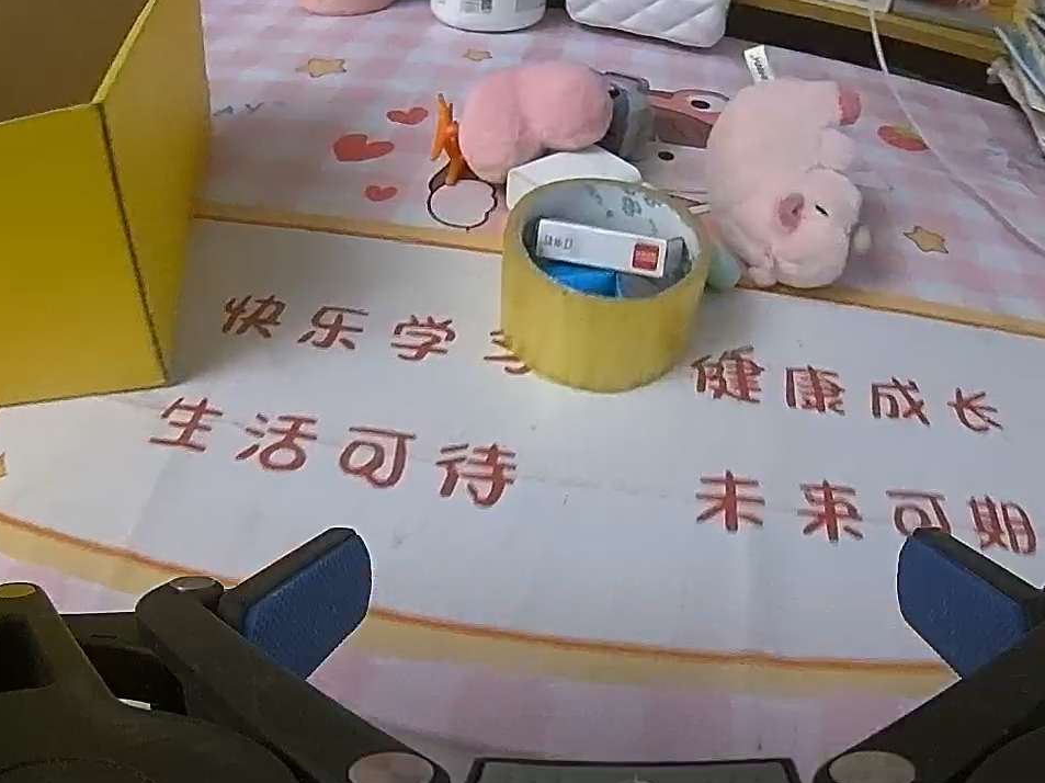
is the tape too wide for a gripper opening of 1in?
yes
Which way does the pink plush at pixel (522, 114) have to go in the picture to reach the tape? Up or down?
down
